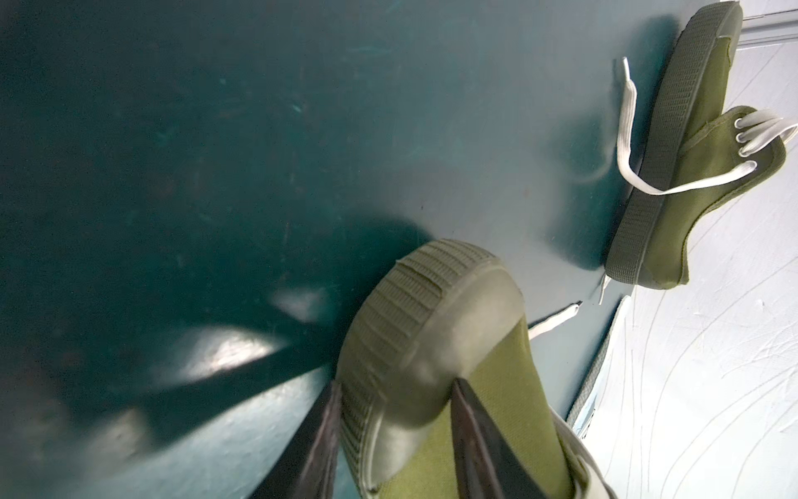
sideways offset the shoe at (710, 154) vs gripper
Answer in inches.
10.6 to the right
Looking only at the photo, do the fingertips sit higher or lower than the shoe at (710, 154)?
lower
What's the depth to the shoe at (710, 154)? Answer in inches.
9.3
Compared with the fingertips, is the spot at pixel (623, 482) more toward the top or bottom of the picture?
bottom
